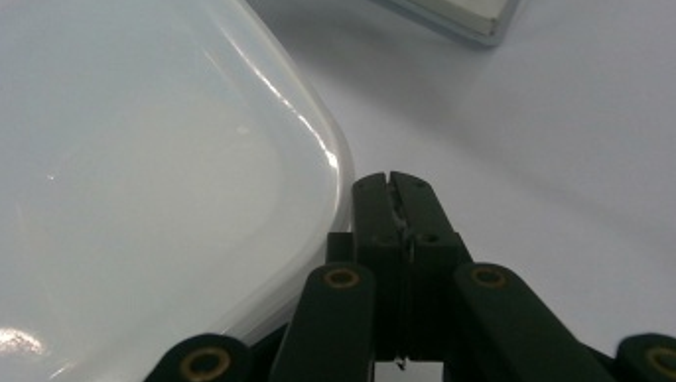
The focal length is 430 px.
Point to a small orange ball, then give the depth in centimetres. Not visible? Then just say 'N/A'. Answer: N/A
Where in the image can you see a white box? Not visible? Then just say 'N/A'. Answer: [115, 207]
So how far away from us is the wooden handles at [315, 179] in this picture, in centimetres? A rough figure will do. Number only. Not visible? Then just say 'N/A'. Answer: N/A
